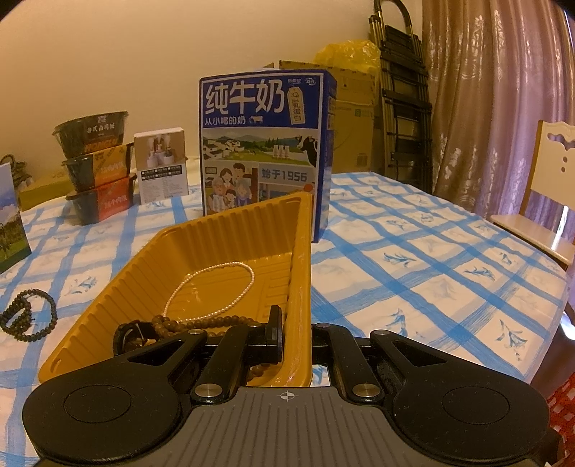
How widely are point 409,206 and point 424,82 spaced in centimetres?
139.3

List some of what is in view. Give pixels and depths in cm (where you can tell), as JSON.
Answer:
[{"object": "brown bead string", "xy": [202, 323]}, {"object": "blue milk carton", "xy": [262, 151], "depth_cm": 40.9}, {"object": "pink curtain", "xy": [503, 90]}, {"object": "thin pearl necklace", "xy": [212, 287]}, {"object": "small white box", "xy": [162, 165], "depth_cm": 60.4}, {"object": "yellow plastic tray", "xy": [144, 259], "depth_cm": 25.6}]

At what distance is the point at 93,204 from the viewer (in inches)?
19.82

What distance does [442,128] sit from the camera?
1.41 metres

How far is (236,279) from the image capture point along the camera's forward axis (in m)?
0.28

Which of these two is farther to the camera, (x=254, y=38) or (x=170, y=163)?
(x=254, y=38)

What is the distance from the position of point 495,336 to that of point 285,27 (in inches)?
58.82

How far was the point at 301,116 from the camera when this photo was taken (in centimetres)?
36.6

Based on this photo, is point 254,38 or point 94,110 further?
point 254,38

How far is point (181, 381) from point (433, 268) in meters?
0.40

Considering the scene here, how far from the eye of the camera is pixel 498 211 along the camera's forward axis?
1143 millimetres

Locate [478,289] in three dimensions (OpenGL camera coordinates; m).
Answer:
(0.280, -0.060, -0.319)

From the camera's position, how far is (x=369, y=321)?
27.4 centimetres

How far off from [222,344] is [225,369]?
0.052 ft

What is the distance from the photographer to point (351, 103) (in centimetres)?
83.2

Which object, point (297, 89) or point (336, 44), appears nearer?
point (297, 89)

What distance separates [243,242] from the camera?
0.34m

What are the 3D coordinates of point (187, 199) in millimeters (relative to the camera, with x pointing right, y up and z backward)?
(-253, 123, -641)
